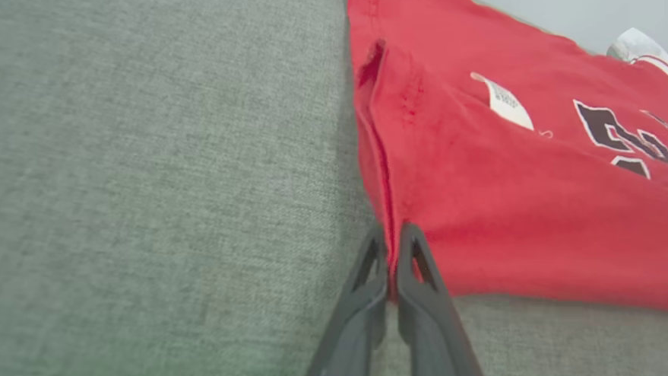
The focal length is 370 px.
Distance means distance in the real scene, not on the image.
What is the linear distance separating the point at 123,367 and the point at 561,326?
138mm

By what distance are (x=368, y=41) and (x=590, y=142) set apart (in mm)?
133

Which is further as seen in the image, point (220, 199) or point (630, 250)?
point (630, 250)

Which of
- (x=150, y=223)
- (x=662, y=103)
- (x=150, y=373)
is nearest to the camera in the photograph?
(x=150, y=373)

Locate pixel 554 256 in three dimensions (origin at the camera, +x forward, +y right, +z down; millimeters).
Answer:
(132, 87, 26)

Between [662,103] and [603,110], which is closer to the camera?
[603,110]

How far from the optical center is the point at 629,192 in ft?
0.50

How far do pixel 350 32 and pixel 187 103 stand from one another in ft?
0.30

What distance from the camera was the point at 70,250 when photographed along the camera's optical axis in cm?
10.4

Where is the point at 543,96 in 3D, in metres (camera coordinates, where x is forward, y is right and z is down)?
(0.209, 0.125, -0.056)

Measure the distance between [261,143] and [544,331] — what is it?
0.399ft

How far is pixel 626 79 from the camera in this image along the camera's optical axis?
0.28 m

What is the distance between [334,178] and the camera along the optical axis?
13.5 centimetres

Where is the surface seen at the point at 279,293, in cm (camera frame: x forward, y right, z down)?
(10.8, -1.6, 3.1)

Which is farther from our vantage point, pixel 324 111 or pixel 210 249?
pixel 324 111

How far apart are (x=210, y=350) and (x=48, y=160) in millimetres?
73

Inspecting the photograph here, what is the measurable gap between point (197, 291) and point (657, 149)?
27.4 cm

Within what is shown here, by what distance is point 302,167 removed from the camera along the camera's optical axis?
135 millimetres

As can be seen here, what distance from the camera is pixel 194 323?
99mm

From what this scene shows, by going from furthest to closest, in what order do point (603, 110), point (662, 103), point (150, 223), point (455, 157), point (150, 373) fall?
point (662, 103)
point (603, 110)
point (455, 157)
point (150, 223)
point (150, 373)

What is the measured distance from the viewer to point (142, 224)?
0.366 feet

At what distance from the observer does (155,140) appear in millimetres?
129

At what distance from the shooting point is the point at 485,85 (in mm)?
190
